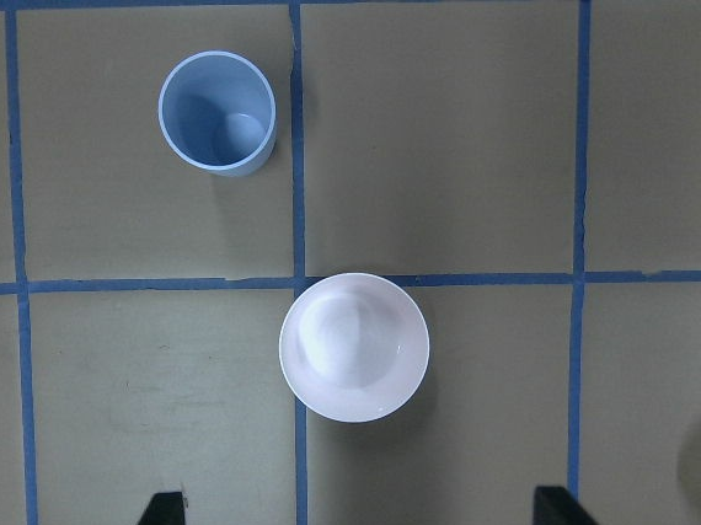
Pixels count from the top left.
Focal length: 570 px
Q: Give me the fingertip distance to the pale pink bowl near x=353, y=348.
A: 33.7cm
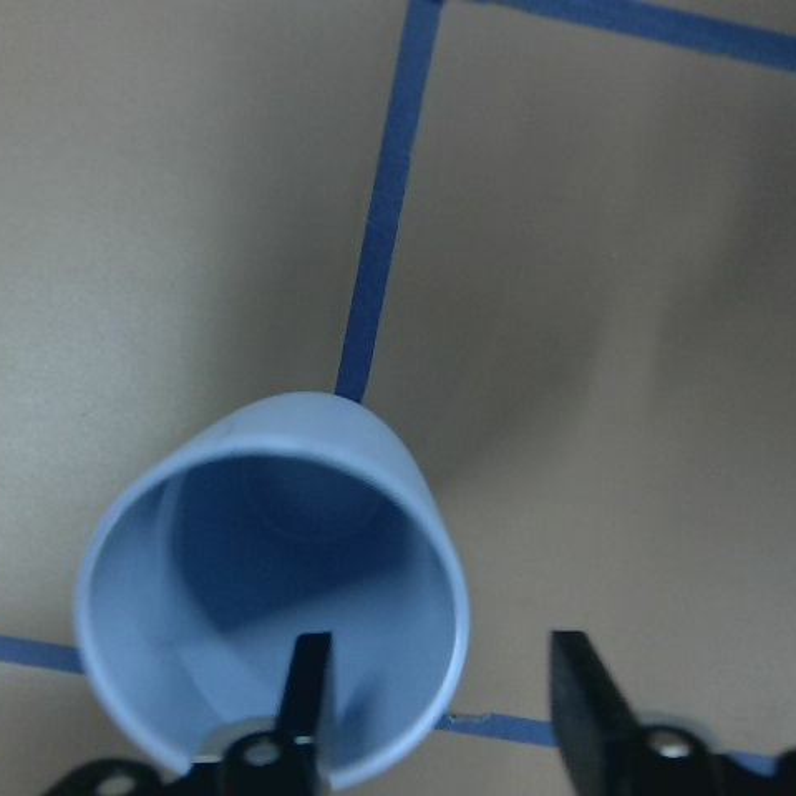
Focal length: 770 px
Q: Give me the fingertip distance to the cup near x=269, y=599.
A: 7.5cm
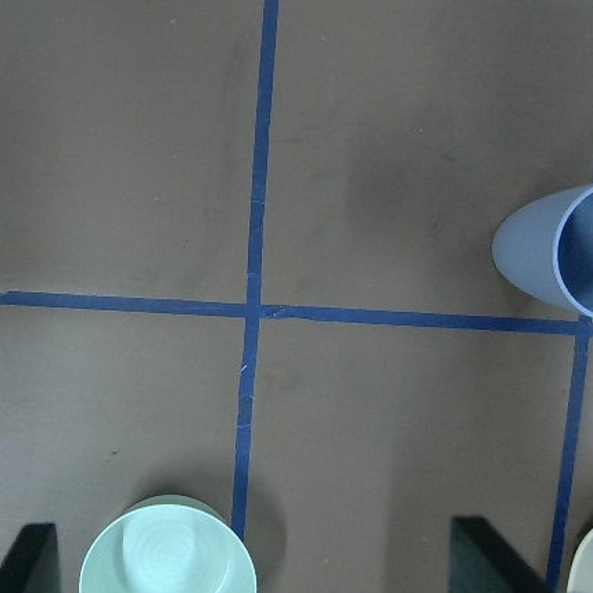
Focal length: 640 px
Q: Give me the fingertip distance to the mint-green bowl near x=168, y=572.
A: 34.6cm
